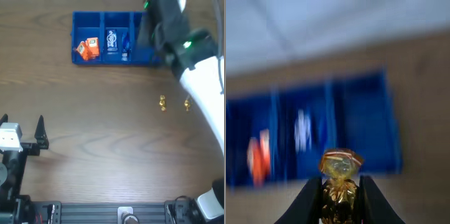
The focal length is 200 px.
how far past the spot at (354,164) is the spot at (426,214), depth-wise
Answer in millimetres. Digits only.
Answer: 233
I'm checking: the gold candy at (340,167) further than 140 mm from the camera?
Answer: No.
Can you tell how far the spot at (321,54) is from the camera? Answer in millimetres. Digits only.
Answer: 467
Which has the lower depth value, the spot at (360,16) or the spot at (364,195)?
Answer: spot at (364,195)
What distance is the spot at (302,197) from the camera at? Answer in millimetres. Digits only.
Answer: 71
How far back from the lens is the spot at (401,71)? Answer in millimetres. Digits only.
Answer: 422
What's the length of the vector from the gold candy at (340,167) to the spot at (364,195)? Answer in millimetres. Digits only.
Answer: 19
